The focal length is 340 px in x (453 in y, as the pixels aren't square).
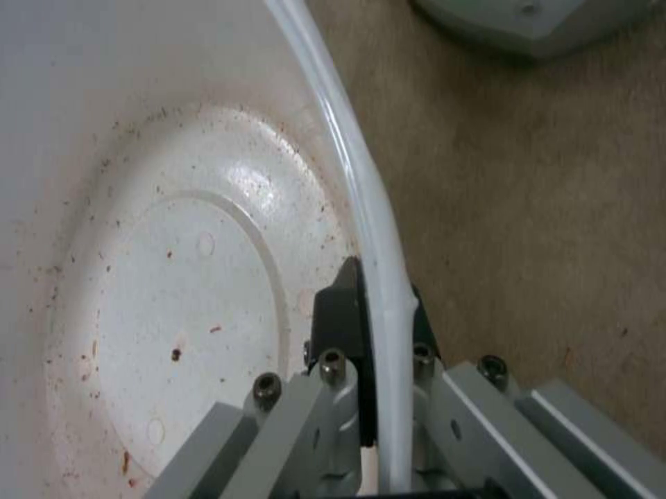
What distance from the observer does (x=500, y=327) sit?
65.3 cm

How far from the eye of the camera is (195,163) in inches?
8.16

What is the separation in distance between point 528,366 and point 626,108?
367mm

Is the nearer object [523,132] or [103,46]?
[103,46]

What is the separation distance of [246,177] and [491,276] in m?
0.577

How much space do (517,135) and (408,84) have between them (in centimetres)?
21.7

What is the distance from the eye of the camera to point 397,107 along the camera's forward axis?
0.693 meters

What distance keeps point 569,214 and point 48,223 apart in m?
0.705

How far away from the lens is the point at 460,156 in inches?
25.79

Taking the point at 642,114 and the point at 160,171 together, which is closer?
the point at 160,171

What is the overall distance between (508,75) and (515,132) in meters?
0.078

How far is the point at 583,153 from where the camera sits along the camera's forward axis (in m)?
0.581

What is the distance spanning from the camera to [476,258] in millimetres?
659

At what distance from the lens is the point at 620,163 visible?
0.562 meters

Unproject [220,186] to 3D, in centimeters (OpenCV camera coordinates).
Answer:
(-6.7, -2.9, 20.4)

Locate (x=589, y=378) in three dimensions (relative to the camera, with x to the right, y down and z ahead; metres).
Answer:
(0.455, 0.170, 0.604)

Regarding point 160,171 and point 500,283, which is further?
point 500,283

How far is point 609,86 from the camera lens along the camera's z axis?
22.11 inches

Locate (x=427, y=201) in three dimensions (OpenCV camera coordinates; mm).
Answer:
(189, -74, 685)

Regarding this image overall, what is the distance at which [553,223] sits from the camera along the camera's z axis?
605 millimetres

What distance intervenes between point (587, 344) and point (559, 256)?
0.412 ft
